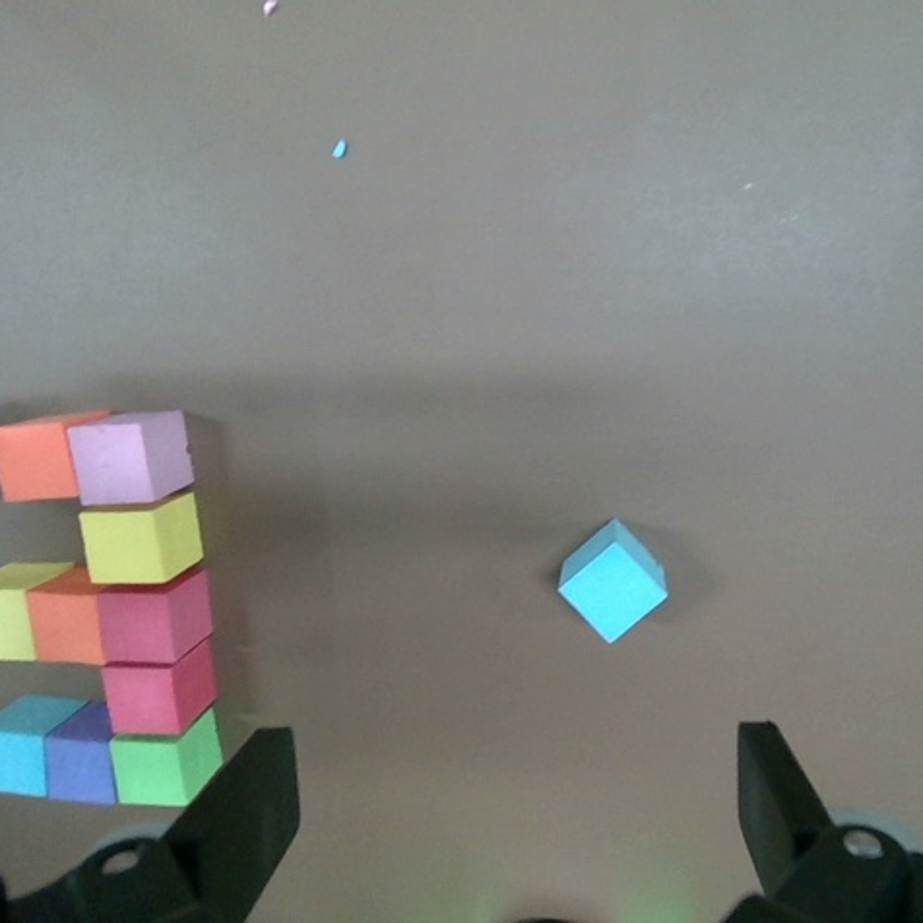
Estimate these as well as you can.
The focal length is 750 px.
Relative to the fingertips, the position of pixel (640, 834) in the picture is lower.
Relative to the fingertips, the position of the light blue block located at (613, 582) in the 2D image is higher.
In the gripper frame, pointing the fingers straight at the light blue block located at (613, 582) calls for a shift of 5 cm right and 8 cm down.
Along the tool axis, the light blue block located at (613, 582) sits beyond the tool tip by 39 cm.
